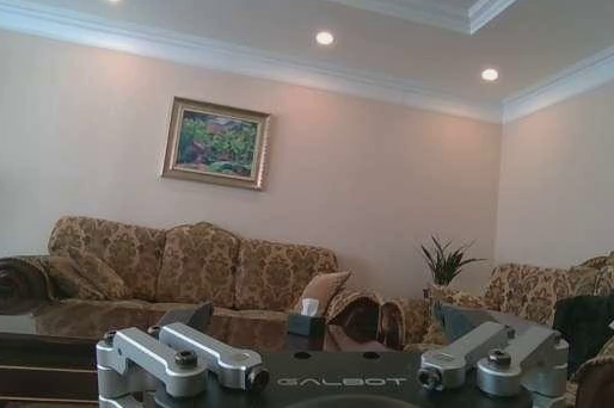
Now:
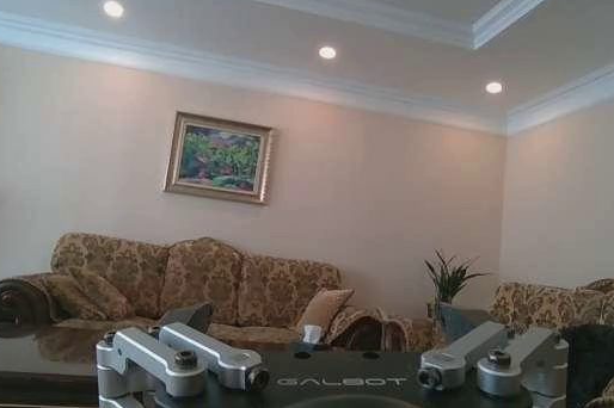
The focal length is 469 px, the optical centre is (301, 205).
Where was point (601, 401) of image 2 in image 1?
[595, 361]
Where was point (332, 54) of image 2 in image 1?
[330, 39]
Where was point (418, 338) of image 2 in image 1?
[415, 317]
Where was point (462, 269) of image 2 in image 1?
[458, 254]
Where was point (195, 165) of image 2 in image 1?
[192, 150]
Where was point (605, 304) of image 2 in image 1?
[598, 279]
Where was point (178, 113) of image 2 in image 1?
[176, 99]
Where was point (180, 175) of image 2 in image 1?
[178, 161]
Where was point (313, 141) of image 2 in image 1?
[310, 127]
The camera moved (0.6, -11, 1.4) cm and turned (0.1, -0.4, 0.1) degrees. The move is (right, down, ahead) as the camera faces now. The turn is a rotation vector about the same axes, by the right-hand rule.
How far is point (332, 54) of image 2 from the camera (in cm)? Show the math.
Same point in image 1: (330, 39)
Lens distortion: small
With the camera's turn undone = (330, 39) rotated by (-0.1, 0.4, -0.1) degrees = (333, 40)
Disparity in y = 40 − 54 = -14 px
Pixels from centre = 40 − 205 = -165 px
Depth = (focal length × move down − pixels from centre × move ahead) / disparity = (469 × (-11) − (-165) × 1.4) / (-14) = (-5159 − (-231)) / (-14) = -4928 / (-14) = 352.0 cm
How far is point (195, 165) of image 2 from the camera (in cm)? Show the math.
Same point in image 1: (192, 150)
Lens distortion: small
With the camera's turn undone = (192, 150) rotated by (-0.1, 0.4, -0.1) degrees = (195, 151)
Disparity in y = 151 − 165 = -14 px
Pixels from centre = 151 − 205 = -54 px
Depth = (focal length × move down − pixels from centre × move ahead) / disparity = (469 × (-11) − (-54) × 1.4) / (-14) = (-5159 − (-75.6)) / (-14) = -5083.4 / (-14) = 363.1 cm
